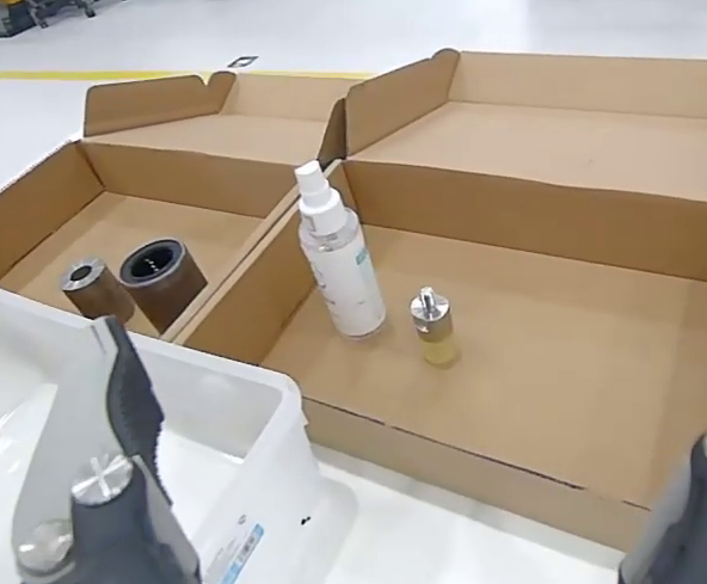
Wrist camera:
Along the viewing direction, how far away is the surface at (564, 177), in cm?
39.4cm
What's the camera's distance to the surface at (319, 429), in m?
0.352m
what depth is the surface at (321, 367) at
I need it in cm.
41.7cm
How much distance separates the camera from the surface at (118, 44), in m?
3.279m
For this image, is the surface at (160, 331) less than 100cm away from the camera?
yes
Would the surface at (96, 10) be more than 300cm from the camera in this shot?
yes
